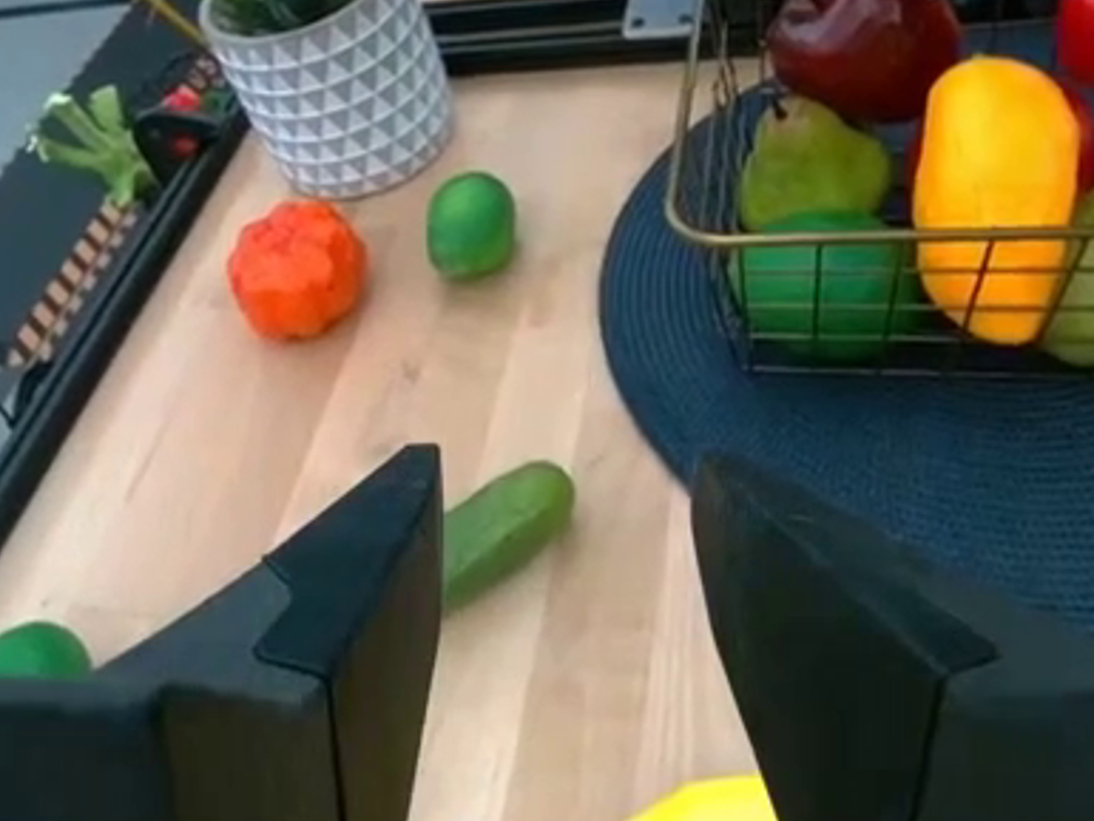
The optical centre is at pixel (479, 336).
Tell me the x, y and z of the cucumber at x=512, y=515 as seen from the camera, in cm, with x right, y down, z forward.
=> 1.4, 7.6, 38.7
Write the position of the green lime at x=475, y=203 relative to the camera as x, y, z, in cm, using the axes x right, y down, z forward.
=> -0.2, -7.2, 50.3
